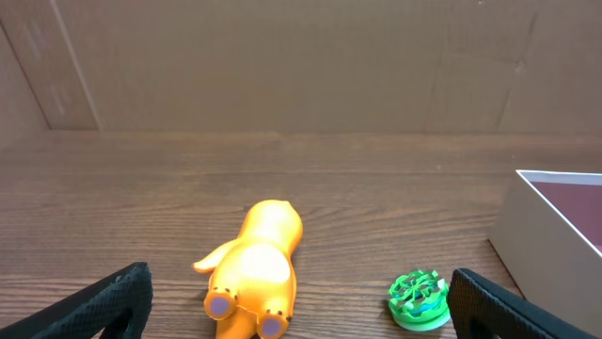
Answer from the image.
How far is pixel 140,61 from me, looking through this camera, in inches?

Approximately 21.8 inches.

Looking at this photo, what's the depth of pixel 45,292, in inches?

Approximately 11.3 inches.

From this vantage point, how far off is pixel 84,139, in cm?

Approximately 58.6 centimetres.

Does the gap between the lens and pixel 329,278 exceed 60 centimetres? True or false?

False.

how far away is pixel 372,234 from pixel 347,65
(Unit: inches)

Approximately 12.8 inches.

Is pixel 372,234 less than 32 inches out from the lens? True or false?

True.

